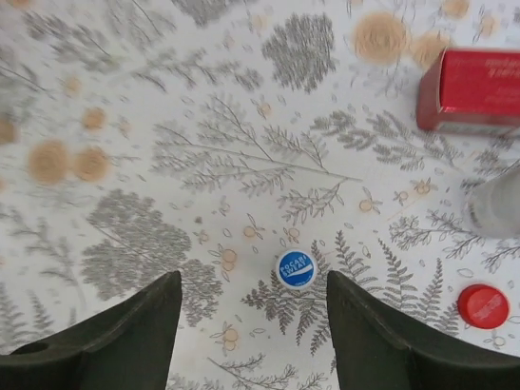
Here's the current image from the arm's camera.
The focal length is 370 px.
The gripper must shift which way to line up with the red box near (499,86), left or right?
right

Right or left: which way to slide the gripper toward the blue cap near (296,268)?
right

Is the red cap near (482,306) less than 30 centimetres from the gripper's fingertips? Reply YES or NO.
YES

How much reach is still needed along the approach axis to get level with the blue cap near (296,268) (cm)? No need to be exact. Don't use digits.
seven centimetres

